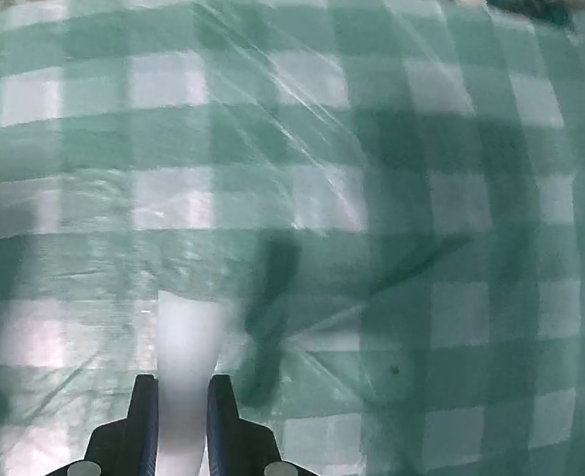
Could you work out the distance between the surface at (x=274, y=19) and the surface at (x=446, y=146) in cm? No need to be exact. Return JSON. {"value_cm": 11}
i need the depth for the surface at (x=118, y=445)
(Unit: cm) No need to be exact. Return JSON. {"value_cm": 8}
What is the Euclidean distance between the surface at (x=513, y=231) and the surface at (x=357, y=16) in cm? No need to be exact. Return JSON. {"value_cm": 14}
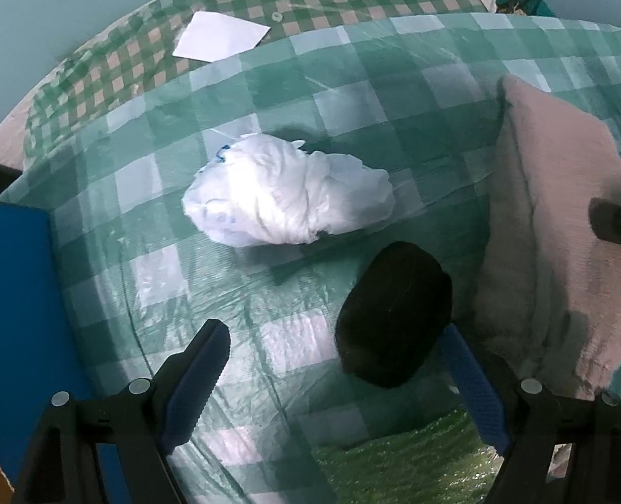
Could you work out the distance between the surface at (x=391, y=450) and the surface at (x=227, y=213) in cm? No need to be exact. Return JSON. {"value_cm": 15}
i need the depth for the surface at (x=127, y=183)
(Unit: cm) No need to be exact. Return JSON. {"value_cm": 17}
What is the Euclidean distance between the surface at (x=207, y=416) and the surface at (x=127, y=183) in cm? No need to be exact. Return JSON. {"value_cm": 16}
